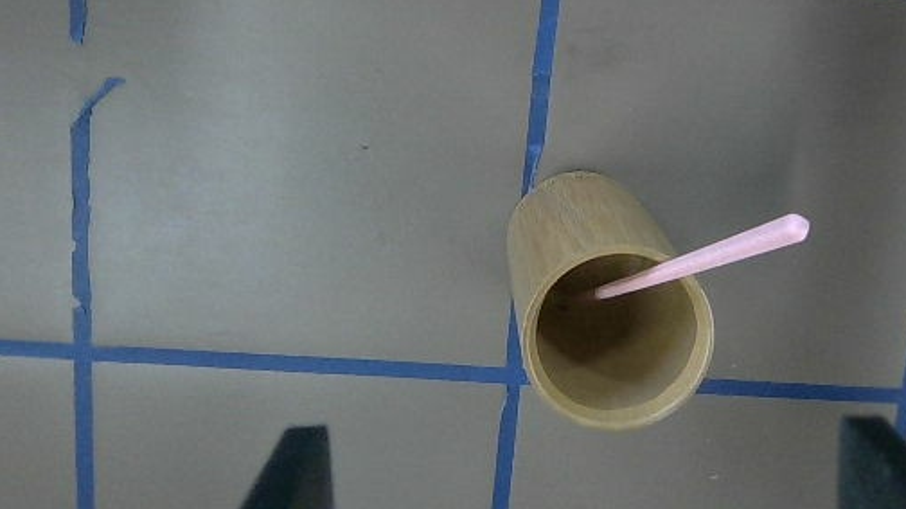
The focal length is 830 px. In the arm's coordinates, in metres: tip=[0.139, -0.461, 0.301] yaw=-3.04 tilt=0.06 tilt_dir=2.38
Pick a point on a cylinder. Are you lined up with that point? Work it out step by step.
Cylinder: pixel (615, 362)
Spot straight below the gripper: (520, 167)
Error right in the picture: about 0.041 m
Error up in the picture: about -0.083 m
Picture right, in the arm's axes = (cos(yaw), sin(yaw)) = (cos(-3.04), sin(-3.04)) = (-0.995, -0.101)
Picture up, in the arm's axes = (-sin(yaw), cos(yaw)) = (0.101, -0.995)
Move = error right * picture right + error up * picture up = 0.041 * (-0.995, -0.101) + (-0.083) * (0.101, -0.995) = (-0.049, 0.078) m
Goal = tip + move = (0.139, -0.461) + (-0.049, 0.078) = (0.090, -0.383) m
Distance to move = sqrt((-0.049)^2 + 0.078^2) = 0.092 m
Lined up (within 0.02 m)? 0.092 >= 0.02, so no
